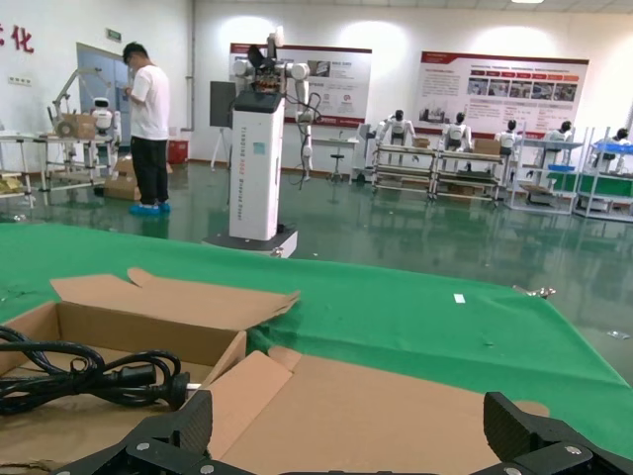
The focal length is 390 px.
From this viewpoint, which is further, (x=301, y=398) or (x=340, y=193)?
(x=340, y=193)

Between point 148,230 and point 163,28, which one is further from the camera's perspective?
point 163,28

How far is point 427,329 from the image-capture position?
578 millimetres

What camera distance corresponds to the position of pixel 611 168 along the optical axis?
16.291 feet

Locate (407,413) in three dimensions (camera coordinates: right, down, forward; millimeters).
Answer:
(90, 175, 390)

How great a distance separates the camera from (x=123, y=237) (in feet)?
2.89

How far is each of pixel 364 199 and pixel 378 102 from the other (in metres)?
1.82

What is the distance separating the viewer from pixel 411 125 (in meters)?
5.89

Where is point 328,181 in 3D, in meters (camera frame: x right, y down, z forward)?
(0.169, -0.961, 6.408)

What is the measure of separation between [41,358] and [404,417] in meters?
0.38

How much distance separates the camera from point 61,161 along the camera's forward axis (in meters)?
4.94

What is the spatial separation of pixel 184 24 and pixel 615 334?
283.38 inches

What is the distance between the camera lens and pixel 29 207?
13.212 ft

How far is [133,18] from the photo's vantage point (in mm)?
5703

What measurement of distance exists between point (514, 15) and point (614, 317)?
4965mm

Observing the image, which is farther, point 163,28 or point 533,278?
point 163,28

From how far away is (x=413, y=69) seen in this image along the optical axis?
19.635ft
